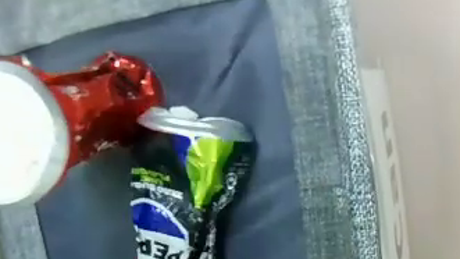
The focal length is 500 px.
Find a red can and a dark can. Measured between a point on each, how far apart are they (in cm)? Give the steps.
Red can: pixel (43, 121), depth ≈ 16.0 cm
Dark can: pixel (178, 252), depth ≈ 24.0 cm
Difference in the image plane ≈ 6.7 cm
Depth difference = 24.0 - 16.0 = 8.0 cm
Straight-line distance = √(difference in the image plane² + depth difference²) = √(6.7² + 8.0²) = 10.4 cm
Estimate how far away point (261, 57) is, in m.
0.250
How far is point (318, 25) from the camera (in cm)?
23.1
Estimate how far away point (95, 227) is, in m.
0.295
